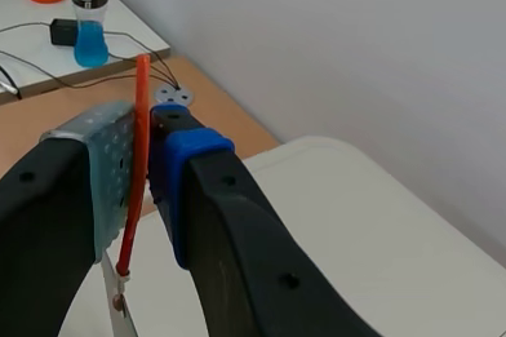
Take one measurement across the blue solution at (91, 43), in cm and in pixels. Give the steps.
Actual size ~ 9.2 cm
Edge pixels: (91, 21), (91, 66)
Apparent size = 66 - 21 = 45 px
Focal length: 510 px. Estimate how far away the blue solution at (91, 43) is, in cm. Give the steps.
Depth = focal length * actual size / apparent size = 510 * 9.2 / 45 = 104.3 cm
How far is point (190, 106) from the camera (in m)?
0.968
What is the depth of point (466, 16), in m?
0.572
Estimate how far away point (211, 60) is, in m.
1.024
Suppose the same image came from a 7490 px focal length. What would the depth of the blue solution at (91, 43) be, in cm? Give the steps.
Depth = focal length * actual size / apparent size = 7490 * 9.2 / 45 = 1531.3 cm
